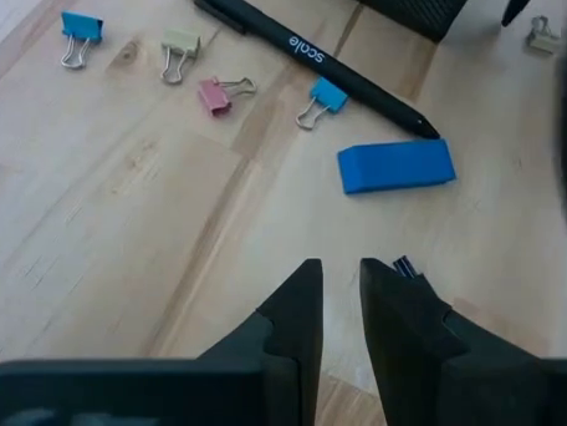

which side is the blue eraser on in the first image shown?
Right.

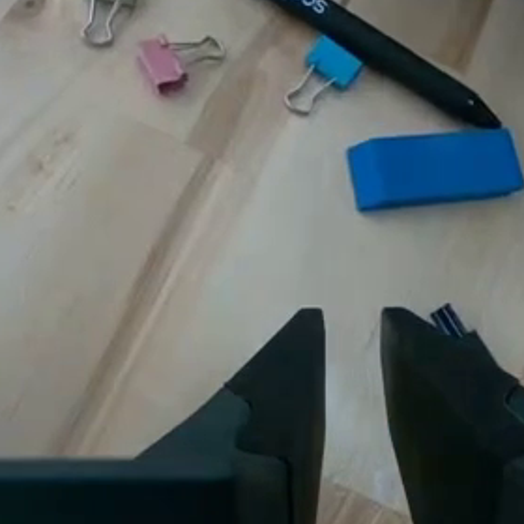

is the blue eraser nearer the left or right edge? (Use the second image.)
Right.

